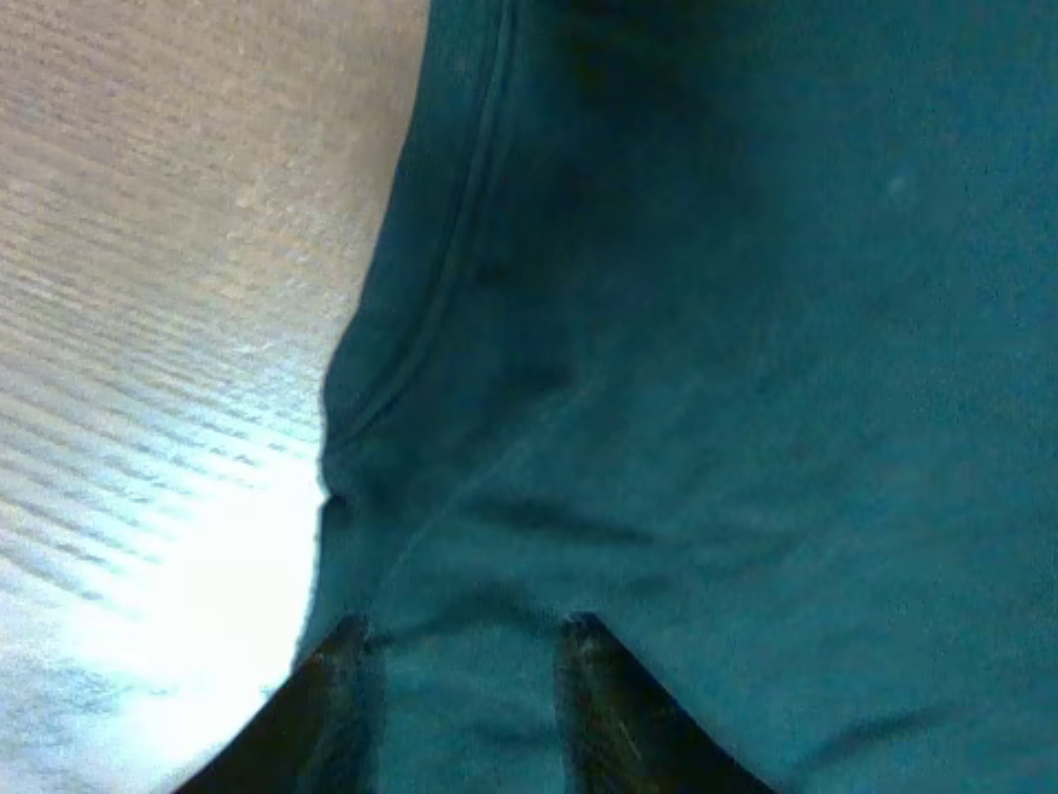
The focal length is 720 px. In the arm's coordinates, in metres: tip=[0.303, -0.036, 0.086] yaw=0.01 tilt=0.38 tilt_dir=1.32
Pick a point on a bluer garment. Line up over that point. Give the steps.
Bluer garment: pixel (746, 395)
Where the gripper would land: (430, 490)
Gap right in the picture ≈ 0.087 m
Gap up in the picture ≈ 0.026 m
Picture right, in the arm's axes = (cos(yaw), sin(yaw)) = (cos(0.01), sin(0.01)) = (1.000, 0.010)
Picture up, in the arm's axes = (-sin(yaw), cos(yaw)) = (-0.010, 1.000)
Move = gap right × picture right + gap up × picture up = 0.087 × (1.000, 0.010) + 0.026 × (-0.010, 1.000) = (0.087, 0.027) m
Goal = tip + move = (0.303, -0.036) + (0.087, 0.027) = (0.390, -0.009) m
Length of the move = √(0.087² + 0.027²) = 0.091 m
Lined up already (within 0.02 m)? 0.091 ≥ 0.02, so no
